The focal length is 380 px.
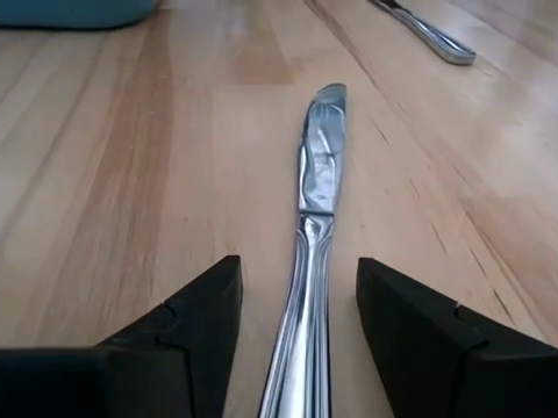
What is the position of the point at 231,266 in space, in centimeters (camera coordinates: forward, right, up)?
(9.9, -1.3, -1.5)

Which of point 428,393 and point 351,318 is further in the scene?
point 351,318

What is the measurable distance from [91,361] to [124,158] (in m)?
0.14

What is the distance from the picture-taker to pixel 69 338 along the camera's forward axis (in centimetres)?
9.9

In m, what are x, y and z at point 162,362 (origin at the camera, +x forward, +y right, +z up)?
(0.051, -0.016, -0.021)

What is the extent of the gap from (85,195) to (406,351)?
0.12 metres

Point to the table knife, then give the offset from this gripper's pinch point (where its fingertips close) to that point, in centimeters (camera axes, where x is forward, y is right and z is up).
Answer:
(315, 199), offset (2.2, 0.6, 2.4)

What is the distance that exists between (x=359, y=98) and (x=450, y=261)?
0.11m

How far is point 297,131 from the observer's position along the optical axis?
17.5 cm

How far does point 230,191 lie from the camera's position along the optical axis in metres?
0.14

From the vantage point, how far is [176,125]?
0.17 m

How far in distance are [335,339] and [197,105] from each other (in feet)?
0.44

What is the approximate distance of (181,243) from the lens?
0.409 ft

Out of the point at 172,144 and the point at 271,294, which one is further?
the point at 172,144

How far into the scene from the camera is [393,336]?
3.24 inches

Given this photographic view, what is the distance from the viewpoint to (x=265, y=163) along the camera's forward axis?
0.16m

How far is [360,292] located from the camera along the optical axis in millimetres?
101

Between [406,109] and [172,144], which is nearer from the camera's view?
[172,144]
